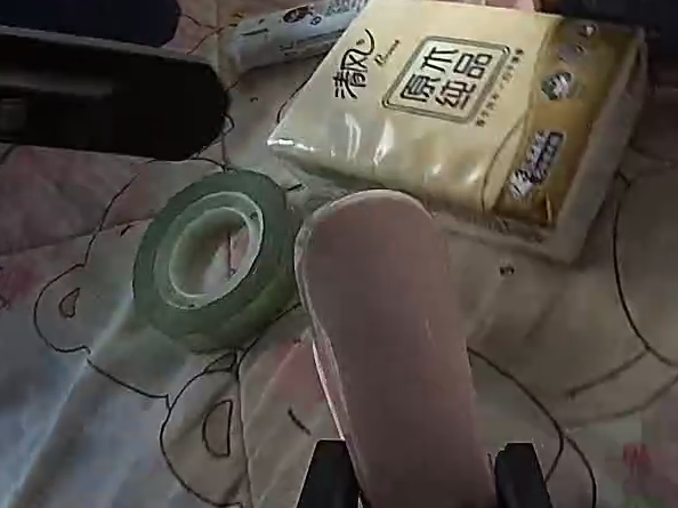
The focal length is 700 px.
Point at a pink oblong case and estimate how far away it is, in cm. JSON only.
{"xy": [389, 330], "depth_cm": 10.7}
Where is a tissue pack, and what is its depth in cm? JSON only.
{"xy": [469, 113], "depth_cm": 14.0}
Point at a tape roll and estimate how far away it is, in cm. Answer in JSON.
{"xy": [218, 261], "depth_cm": 17.5}
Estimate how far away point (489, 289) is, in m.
0.15
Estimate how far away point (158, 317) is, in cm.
16.9
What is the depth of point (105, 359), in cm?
17.5
